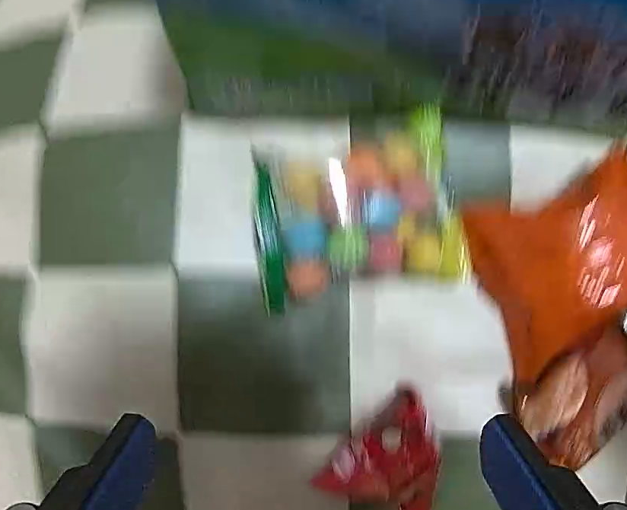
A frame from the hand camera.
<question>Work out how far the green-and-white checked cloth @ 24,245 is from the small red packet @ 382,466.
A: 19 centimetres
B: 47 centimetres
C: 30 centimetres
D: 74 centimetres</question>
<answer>A</answer>
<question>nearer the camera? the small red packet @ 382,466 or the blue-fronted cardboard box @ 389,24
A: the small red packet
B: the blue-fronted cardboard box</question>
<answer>B</answer>
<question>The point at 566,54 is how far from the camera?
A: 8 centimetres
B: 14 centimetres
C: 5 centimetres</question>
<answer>B</answer>
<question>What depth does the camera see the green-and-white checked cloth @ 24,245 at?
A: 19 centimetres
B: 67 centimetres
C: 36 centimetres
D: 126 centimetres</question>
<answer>A</answer>
